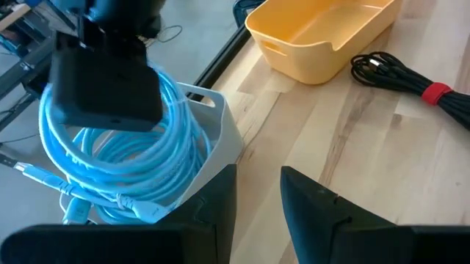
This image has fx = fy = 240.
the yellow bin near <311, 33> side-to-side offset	111 millimeters to the right.
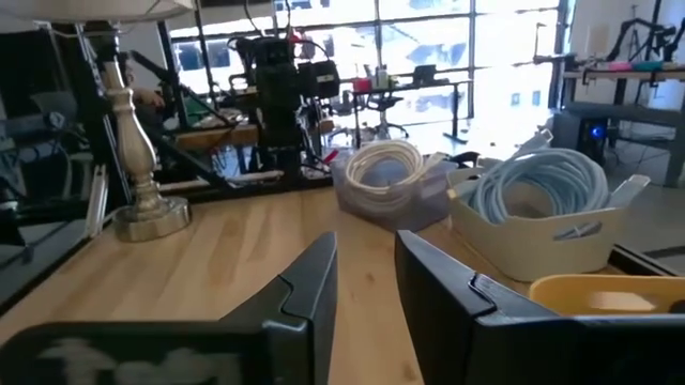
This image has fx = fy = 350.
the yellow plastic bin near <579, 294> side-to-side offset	170 millimeters to the right.
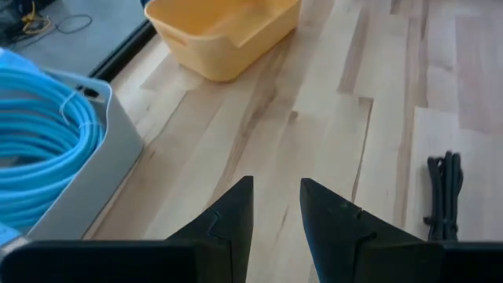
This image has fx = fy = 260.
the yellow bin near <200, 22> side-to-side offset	95 millimeters to the left.
